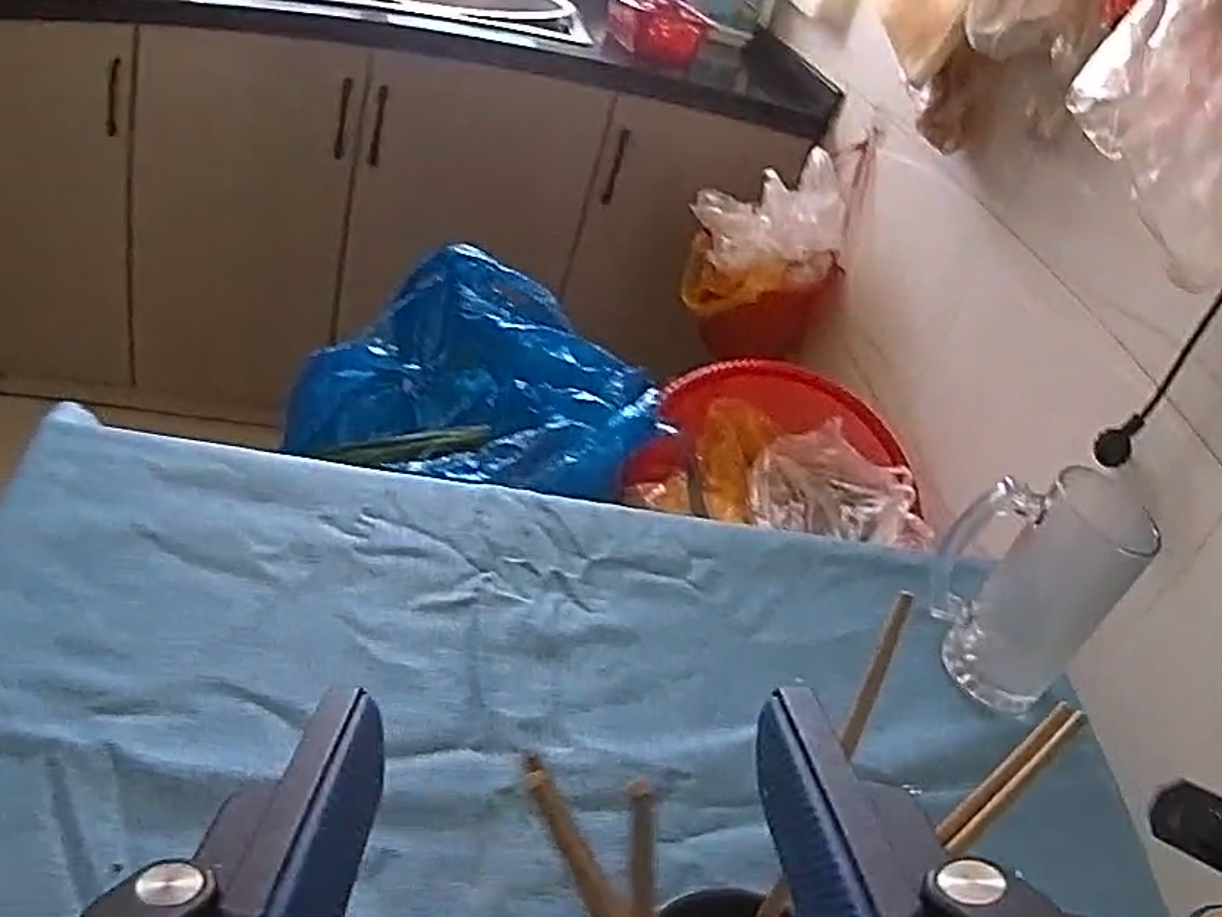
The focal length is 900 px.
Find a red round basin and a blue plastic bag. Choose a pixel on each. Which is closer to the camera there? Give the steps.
Red round basin: at (772, 408), depth ≈ 100.7 cm
Blue plastic bag: at (478, 379), depth ≈ 87.6 cm
Compare the depths: 87.6 < 100.7
Closer to the camera: blue plastic bag
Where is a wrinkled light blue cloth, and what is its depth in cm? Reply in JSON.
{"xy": [317, 643], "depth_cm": 44.6}
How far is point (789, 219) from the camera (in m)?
1.161
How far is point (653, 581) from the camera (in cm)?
54.8
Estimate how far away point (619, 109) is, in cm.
129.6
